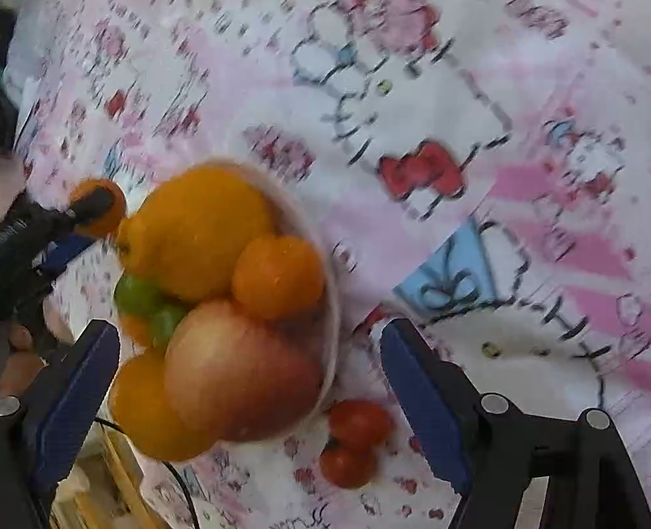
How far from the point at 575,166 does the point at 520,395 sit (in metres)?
0.10

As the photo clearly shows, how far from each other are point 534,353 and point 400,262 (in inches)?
3.21

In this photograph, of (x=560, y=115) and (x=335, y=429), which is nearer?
(x=560, y=115)

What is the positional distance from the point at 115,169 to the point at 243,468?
32.1 cm

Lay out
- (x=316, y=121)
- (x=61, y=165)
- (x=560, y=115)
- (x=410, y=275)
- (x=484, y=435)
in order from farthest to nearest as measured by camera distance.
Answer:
1. (x=61, y=165)
2. (x=316, y=121)
3. (x=410, y=275)
4. (x=560, y=115)
5. (x=484, y=435)

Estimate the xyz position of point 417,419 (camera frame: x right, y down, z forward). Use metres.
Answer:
(0.025, 0.040, 0.096)

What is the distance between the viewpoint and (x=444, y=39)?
0.16 metres

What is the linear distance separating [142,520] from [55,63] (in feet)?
5.37

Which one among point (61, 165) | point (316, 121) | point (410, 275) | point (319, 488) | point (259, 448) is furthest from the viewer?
point (61, 165)

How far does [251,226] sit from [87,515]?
1.71m

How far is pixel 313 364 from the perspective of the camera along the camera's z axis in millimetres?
198

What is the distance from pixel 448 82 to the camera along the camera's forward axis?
166 millimetres

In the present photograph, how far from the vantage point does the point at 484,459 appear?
0.07 m

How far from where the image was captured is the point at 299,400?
0.19 meters

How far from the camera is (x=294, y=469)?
259mm

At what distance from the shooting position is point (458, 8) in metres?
0.15

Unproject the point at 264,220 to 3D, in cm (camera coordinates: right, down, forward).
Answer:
(-3.4, -2.4, 21.9)

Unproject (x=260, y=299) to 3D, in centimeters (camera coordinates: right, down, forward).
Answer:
(-3.0, 1.6, 18.2)

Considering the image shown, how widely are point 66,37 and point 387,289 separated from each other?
2.059 feet

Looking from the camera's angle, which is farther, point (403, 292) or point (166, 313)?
point (166, 313)

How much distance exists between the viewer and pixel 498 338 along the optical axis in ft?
0.56

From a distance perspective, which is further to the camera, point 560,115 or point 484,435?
point 560,115

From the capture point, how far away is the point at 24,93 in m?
0.59
